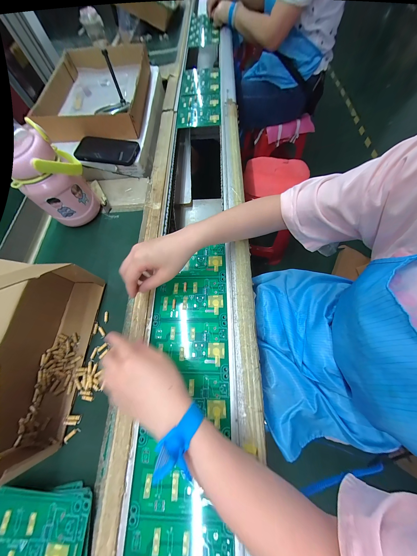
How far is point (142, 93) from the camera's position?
1.680 feet

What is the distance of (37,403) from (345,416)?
53.7 centimetres

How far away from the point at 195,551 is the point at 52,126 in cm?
80.5

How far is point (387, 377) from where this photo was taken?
0.202 m

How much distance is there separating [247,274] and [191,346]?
0.541 ft

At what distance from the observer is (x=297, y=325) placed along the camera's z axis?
44.1 centimetres

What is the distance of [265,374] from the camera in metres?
0.408

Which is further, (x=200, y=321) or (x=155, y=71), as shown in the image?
(x=155, y=71)

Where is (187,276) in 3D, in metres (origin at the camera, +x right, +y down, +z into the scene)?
(-0.043, -0.002, 0.361)

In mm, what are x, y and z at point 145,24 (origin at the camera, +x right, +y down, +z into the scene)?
(-261, -1043, 739)

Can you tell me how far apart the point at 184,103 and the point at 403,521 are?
0.924 m

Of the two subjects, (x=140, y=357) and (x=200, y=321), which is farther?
(x=200, y=321)

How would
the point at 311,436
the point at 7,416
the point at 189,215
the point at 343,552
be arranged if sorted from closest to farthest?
the point at 343,552
the point at 7,416
the point at 311,436
the point at 189,215

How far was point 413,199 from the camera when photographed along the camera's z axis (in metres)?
0.191

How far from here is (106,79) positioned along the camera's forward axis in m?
0.540

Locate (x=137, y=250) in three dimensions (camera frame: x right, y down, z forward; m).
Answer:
(-0.103, -0.040, 0.259)

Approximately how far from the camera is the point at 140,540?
228mm

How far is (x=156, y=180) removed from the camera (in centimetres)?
44.6

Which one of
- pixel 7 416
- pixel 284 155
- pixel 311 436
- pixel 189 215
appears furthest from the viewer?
pixel 284 155

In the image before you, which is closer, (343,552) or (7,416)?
(343,552)

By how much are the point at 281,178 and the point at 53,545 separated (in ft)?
3.526

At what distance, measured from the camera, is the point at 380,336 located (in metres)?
0.204

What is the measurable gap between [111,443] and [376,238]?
0.475 meters
